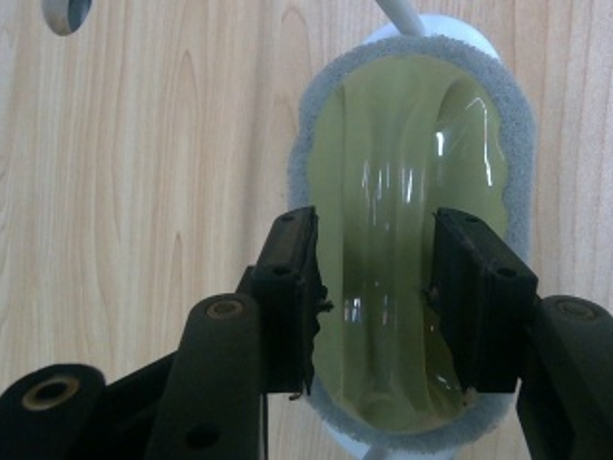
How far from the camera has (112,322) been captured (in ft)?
0.869

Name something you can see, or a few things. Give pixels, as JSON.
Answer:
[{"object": "white wire", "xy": [401, 12]}, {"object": "glass dish", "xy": [405, 192]}]

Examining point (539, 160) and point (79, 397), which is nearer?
point (79, 397)

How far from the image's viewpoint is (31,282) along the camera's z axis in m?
0.300

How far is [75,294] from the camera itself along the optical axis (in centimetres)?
27.9

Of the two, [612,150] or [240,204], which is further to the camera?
[240,204]

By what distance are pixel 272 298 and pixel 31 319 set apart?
297 millimetres

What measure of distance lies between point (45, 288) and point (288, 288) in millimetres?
281

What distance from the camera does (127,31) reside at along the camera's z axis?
24.7 cm

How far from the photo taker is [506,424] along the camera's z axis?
16.0 cm

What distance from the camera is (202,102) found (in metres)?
0.223

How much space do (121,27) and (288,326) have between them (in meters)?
0.242

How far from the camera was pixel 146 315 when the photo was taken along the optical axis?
25.1 cm

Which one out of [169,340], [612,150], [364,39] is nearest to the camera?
[612,150]

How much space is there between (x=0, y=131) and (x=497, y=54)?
325 mm

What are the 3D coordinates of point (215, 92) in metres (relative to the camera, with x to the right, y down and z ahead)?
(-0.046, -0.071, 0.219)

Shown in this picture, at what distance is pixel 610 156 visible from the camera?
13.9 cm

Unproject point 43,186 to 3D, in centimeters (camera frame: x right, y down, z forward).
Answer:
(-17.4, -2.9, 28.9)
